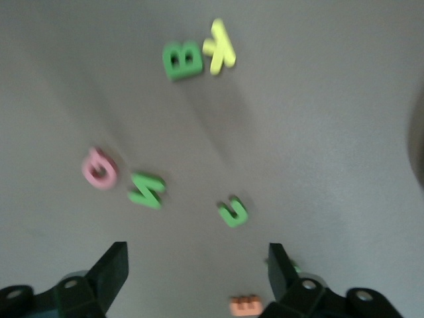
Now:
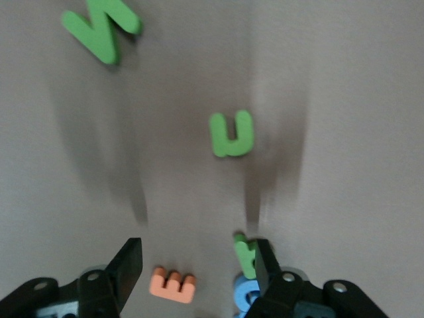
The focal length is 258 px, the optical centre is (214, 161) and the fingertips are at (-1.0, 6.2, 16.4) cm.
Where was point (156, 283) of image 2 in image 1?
[234, 307]
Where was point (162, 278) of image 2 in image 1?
[236, 303]
